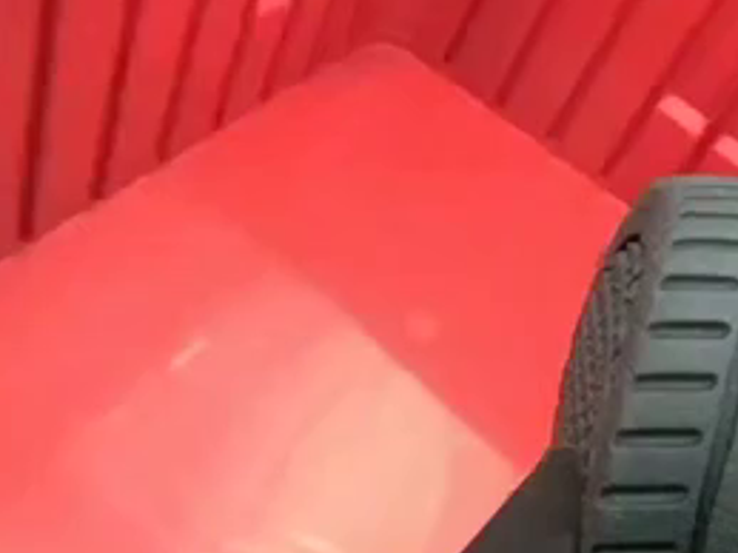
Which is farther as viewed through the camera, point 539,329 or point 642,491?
point 539,329

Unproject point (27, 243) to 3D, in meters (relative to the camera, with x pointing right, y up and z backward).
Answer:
(-0.111, 0.010, -0.339)

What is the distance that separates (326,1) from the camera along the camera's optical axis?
0.422m

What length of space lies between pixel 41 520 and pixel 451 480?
128 millimetres

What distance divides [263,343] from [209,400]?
0.105 feet

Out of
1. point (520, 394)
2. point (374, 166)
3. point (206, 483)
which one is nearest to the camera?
point (206, 483)

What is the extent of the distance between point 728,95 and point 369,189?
17.2cm

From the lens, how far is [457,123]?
47.2 centimetres

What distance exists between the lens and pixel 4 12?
26.7 cm

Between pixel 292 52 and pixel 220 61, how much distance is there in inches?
2.10

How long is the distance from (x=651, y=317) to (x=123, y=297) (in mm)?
279

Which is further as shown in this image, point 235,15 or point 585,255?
point 585,255

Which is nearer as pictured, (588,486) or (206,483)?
(588,486)

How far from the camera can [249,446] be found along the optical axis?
314 mm

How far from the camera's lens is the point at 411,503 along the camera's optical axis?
1.032 feet

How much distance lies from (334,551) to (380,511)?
2.2 centimetres

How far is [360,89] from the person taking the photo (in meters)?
0.463

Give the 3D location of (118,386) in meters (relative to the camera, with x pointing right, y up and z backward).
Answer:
(-0.077, -0.036, -0.315)

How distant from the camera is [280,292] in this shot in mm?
362

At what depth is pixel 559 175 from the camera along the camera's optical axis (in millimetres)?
469

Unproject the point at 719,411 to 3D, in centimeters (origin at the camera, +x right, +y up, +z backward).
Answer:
(3.1, -1.2, -7.7)

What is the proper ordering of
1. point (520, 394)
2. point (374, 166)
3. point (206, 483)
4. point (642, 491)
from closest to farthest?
point (642, 491) < point (206, 483) < point (520, 394) < point (374, 166)

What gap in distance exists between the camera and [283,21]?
400 mm
